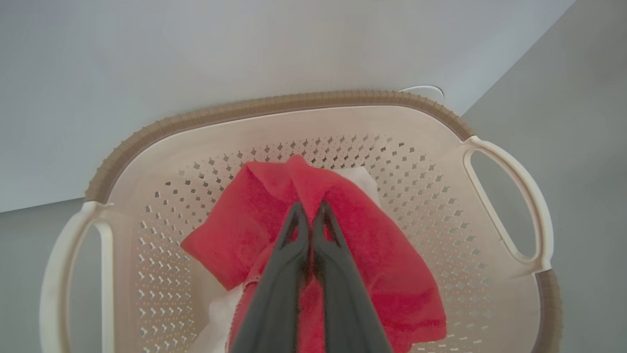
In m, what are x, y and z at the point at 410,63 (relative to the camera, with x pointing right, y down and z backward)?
(0.090, -0.105, -0.242)

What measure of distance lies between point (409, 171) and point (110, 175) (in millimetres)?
258

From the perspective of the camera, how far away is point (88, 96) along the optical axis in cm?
17.3

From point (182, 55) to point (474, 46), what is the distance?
253 mm

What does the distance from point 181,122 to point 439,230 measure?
0.24 m

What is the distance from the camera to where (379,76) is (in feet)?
0.81

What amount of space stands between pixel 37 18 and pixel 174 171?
137 millimetres

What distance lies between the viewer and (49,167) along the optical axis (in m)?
0.22

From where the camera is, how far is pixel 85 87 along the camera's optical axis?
167mm

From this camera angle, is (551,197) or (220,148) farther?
(551,197)

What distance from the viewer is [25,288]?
0.24 metres

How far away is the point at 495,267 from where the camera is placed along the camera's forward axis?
192 millimetres

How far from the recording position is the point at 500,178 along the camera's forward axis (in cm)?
41.3

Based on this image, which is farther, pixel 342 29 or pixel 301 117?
pixel 301 117

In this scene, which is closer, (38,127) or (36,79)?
(36,79)

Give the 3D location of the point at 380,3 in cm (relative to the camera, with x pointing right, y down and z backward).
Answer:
(4.6, -11.8, -17.8)

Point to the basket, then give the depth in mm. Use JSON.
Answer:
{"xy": [268, 105], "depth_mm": 223}

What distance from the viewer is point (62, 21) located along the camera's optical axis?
0.13 metres

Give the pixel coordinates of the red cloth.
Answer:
(385, 256)
